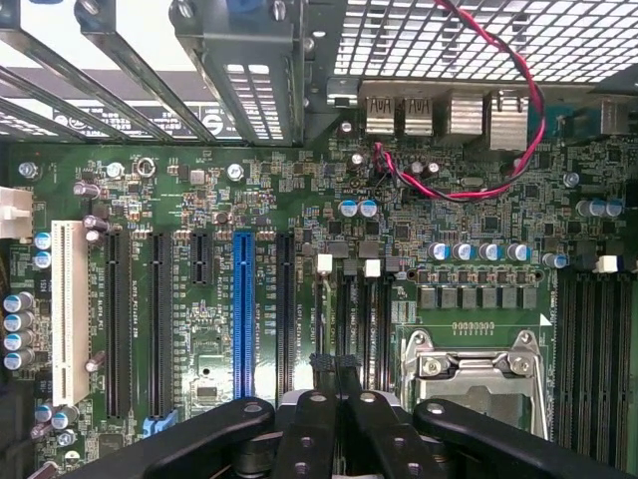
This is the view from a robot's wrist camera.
> Estimate the real-world distance between the spot at pixel column 237, row 384 and the spot at pixel column 568, row 102. I need it in inches.
8.0 in
> Need depth of the spot at pixel column 143, row 154 from the camera. I need it in inches.
7.5 in
> By what amount is the spot at pixel column 556, row 313 deeper than the spot at pixel column 77, row 75 in inches?
3.5 in
> Depth of the spot at pixel column 219, row 173 from the viewer in inches?
7.6 in
> what depth is the spot at pixel column 568, row 102 at
I need it in inches.
7.0 in
> How far does the camera sit from the spot at pixel column 218, row 174 in inches?
7.6 in
> Check whether the distance from the camera to the spot at pixel column 237, row 384 is below 5.2 in.
no
